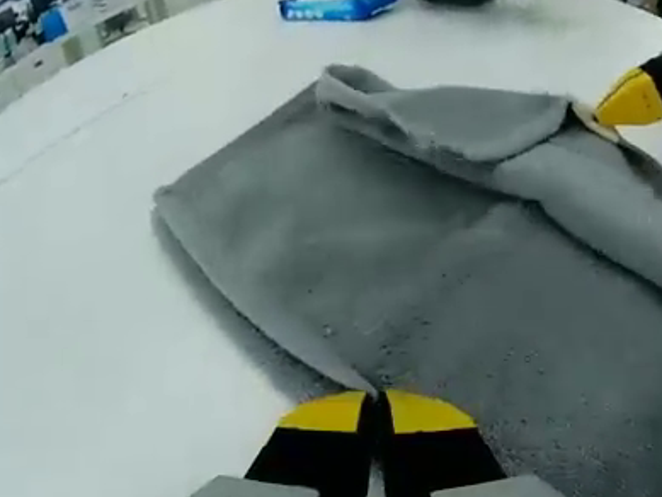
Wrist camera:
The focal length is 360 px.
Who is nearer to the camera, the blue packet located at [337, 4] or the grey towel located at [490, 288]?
The grey towel
